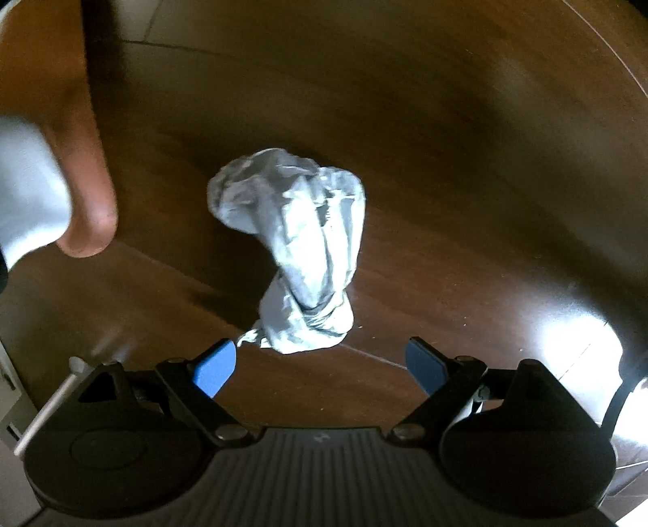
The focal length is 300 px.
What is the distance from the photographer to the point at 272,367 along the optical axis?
223 mm

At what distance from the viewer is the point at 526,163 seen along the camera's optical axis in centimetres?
13.1

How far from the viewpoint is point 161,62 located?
0.398ft

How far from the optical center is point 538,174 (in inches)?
5.22

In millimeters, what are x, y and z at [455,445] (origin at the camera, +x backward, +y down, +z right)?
(-51, 36, 28)

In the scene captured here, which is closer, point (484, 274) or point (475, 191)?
point (475, 191)

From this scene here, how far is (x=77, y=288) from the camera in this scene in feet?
0.690

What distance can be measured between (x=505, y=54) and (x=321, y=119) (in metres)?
0.107

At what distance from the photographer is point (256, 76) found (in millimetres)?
126

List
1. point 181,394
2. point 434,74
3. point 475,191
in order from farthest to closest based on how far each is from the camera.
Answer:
point 475,191, point 434,74, point 181,394

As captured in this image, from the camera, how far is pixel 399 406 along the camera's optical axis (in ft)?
0.776

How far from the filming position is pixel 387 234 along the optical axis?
162 mm

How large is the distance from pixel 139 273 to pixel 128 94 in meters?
0.124

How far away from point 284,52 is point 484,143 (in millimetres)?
111

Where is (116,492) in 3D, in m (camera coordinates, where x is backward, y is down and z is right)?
(-0.033, 0.038, -0.035)

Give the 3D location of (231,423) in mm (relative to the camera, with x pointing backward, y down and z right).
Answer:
(-63, 35, -21)

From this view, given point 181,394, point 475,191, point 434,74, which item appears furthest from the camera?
point 475,191

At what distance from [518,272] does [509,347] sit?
2.65 inches

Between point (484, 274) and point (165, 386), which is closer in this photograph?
point (165, 386)

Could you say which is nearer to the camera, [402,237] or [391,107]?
[391,107]

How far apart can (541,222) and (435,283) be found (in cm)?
7.9

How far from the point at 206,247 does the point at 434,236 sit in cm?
13.5

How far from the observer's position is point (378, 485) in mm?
43
